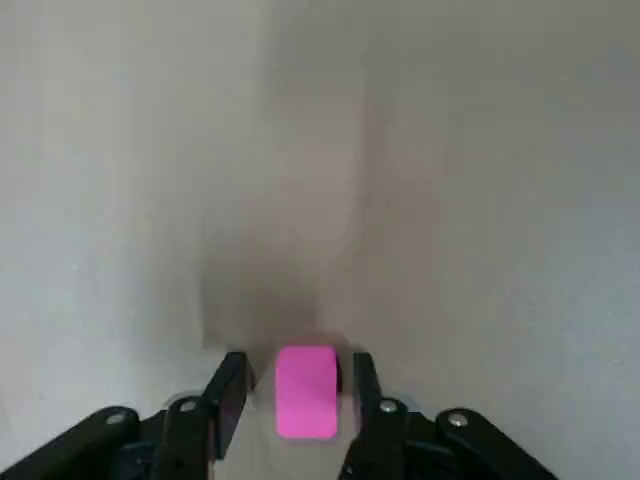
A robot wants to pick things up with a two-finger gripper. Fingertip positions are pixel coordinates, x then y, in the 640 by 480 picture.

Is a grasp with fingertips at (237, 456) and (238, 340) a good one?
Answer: No

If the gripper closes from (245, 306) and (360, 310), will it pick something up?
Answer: No

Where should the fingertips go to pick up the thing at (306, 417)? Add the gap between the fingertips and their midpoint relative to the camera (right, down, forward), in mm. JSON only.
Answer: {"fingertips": [[250, 385], [363, 386]], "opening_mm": 45, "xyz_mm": [-6, 56, 154]}

